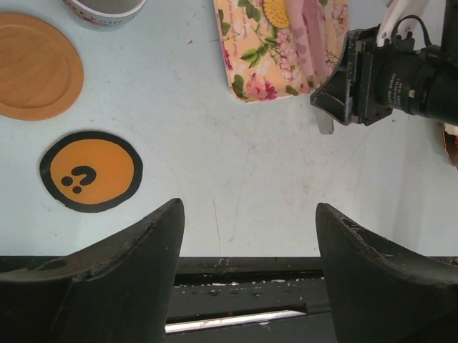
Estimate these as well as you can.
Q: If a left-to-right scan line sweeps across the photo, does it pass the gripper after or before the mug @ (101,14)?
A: after
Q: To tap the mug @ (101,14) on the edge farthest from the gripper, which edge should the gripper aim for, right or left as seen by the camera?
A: left
